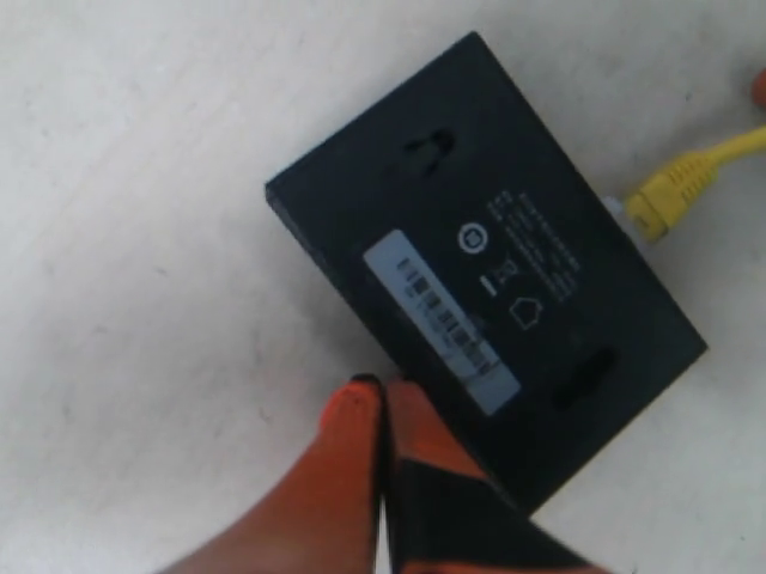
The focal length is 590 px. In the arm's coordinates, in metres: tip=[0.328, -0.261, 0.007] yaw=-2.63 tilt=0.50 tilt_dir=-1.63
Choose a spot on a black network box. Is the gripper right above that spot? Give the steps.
Black network box: pixel (479, 239)
Going straight down, the gripper lands at: (378, 410)
Gap right in the image ≈ 0.013 m
Gap up in the image ≈ 0.035 m
Image right, in the arm's axes = (cos(yaw), sin(yaw)) = (cos(-2.63), sin(-2.63)) = (-0.872, -0.490)
Image up, in the arm's axes = (-sin(yaw), cos(yaw)) = (0.490, -0.872)
Move = gap right × image right + gap up × image up = 0.013 × (-0.872, -0.490) + 0.035 × (0.490, -0.872) = (0.006, -0.037) m
Goal = tip + move = (0.328, -0.261) + (0.006, -0.037) = (0.334, -0.298) m
Distance to move = √(0.006² + (-0.037)²) = 0.037 m
Lined up (within 0.02 m)? 0.037 ≥ 0.02, so no
